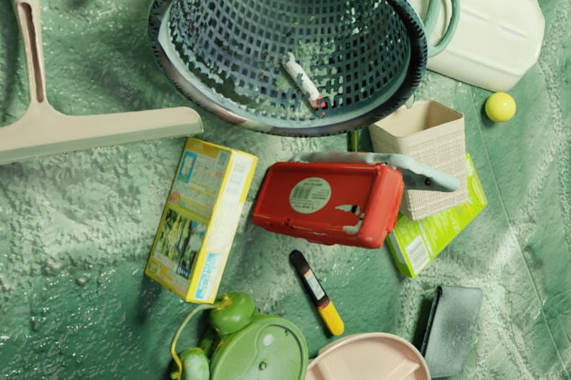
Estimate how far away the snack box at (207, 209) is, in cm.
71.3
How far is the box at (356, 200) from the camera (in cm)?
75.3
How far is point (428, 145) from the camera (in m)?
0.843
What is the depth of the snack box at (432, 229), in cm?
96.9
